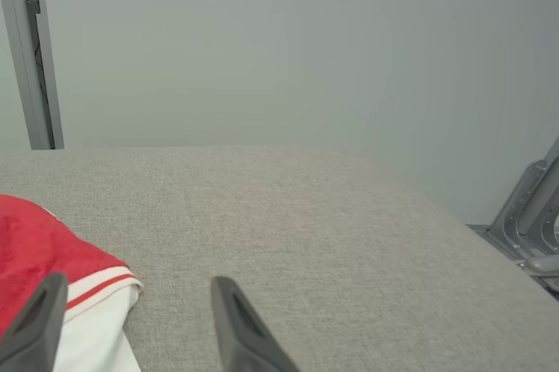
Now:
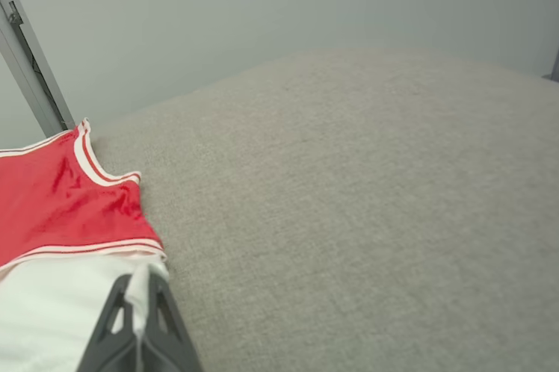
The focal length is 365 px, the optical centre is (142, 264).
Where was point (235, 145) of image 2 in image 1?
[222, 231]
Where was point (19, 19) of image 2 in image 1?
[37, 8]
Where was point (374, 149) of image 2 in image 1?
[350, 287]
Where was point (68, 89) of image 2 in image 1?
[65, 91]
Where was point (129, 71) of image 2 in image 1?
[131, 96]
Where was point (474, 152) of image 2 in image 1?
[435, 322]
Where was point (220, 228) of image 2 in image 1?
[190, 326]
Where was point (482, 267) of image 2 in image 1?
out of view
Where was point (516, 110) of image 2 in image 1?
[477, 287]
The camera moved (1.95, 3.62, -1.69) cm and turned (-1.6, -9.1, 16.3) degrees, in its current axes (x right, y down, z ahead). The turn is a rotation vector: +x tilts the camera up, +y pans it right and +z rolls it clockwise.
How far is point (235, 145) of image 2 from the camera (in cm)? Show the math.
Same point in image 1: (222, 231)
Lens distortion: small
Without the rotation = (222, 231) rotated by (1.6, 9.1, -16.3) degrees = (270, 188)
Parallax in y = 188 - 145 = 43 px
Pixels from centre = 188 - 264 = -76 px
Depth = (focal length · move down - pixels from centre · move ahead) / parallax = (365 · 3.62 - (-76) · (-1.69)) / 43 = (1321.3 - 128.44) / 43 = 1192.86 / 43 = 27.7 cm
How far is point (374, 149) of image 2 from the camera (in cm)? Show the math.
Same point in image 1: (350, 287)
Lens distortion: small
Without the rotation = (350, 287) rotated by (1.6, 9.1, -16.3) degrees = (431, 204)
Parallax in x = 431 - 374 = 57 px
Pixels from centre = 431 - 142 = 289 px
Depth = (focal length · move right - pixels from centre · move ahead) / parallax = (365 · 1.95 - 289 · (-1.69)) / 57 = (711.75 - (-488.41)) / 57 = 1200.16 / 57 = 21.1 cm
